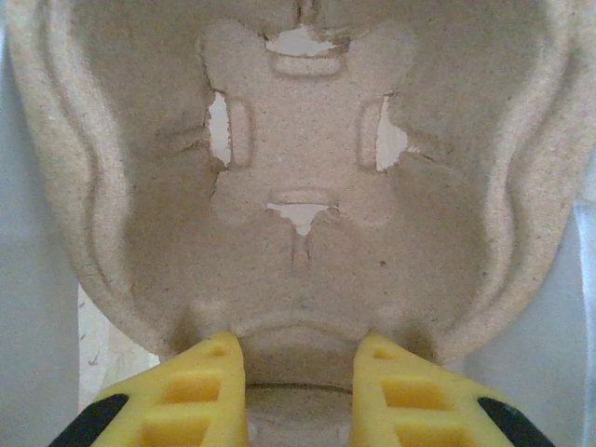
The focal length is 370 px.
Estimate depth: point (356, 70).
A: 20 centimetres
B: 10 centimetres
B

Okay, point (287, 68) versus point (105, 192): which one's closer to the camera?
A: point (287, 68)
B: point (105, 192)
B

Along the viewing direction, how far away is the pulp cup tray at (307, 185)?
A: 11 centimetres
B: 5 centimetres
C: 7 centimetres
A

